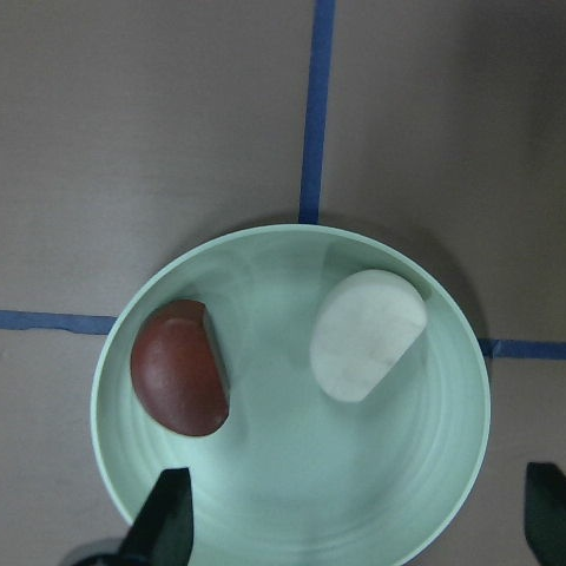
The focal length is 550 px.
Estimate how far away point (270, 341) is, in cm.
28.6
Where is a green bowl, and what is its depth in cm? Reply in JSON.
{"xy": [307, 478], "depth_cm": 30.4}
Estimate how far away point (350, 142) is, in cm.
27.2
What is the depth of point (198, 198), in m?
0.275
